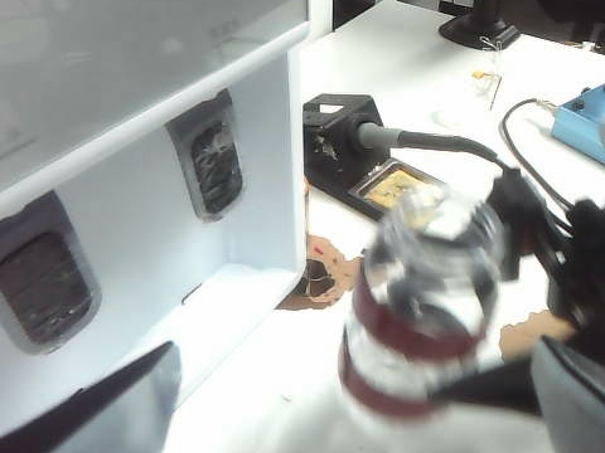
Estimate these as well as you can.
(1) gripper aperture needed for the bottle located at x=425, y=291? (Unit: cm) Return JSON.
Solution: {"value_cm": 5.6}
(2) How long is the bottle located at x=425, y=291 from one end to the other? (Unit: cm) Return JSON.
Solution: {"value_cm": 10.4}
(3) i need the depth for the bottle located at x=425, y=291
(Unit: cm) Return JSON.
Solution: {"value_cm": 22.3}
